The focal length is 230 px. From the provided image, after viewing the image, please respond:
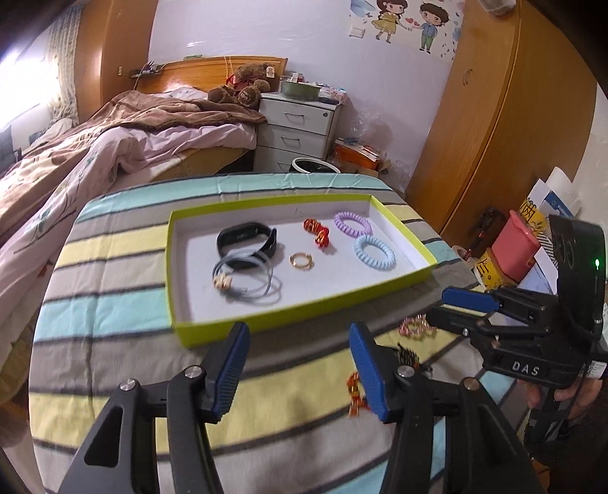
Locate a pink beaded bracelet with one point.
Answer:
[414,326]

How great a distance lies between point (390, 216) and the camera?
30.7cm

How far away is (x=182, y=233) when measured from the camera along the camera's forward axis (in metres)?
0.246

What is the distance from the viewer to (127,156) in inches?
19.45

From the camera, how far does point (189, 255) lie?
0.748 ft

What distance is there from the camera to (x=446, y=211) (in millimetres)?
849

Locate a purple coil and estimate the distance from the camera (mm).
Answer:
[352, 223], 323 mm

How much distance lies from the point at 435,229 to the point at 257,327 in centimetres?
100.3

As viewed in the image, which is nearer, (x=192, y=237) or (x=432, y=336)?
(x=432, y=336)

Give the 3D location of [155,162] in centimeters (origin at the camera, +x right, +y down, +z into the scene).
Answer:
(-49.3, -34.9, 62.1)

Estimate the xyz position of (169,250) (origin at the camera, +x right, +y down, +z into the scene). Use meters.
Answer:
(-0.124, -0.014, 0.194)

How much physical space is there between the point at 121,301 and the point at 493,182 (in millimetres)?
1120

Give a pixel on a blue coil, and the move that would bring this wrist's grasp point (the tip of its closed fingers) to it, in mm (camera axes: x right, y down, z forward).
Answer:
(374, 252), offset (92, -51, 156)

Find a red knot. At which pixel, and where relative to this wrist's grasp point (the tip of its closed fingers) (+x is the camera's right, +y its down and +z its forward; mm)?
(319, 232), offset (21, -75, 150)

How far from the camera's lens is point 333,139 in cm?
127.1

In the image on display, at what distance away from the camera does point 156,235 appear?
241 millimetres

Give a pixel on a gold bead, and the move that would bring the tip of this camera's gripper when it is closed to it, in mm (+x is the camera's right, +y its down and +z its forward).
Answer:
(222, 282), offset (-68, -21, 62)

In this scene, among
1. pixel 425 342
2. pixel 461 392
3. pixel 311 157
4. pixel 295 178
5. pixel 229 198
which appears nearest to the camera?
pixel 461 392

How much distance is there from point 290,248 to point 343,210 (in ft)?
0.386

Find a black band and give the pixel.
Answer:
(246, 235)

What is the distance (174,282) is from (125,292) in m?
0.060

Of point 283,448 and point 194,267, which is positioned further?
point 194,267

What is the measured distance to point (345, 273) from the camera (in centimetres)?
25.1
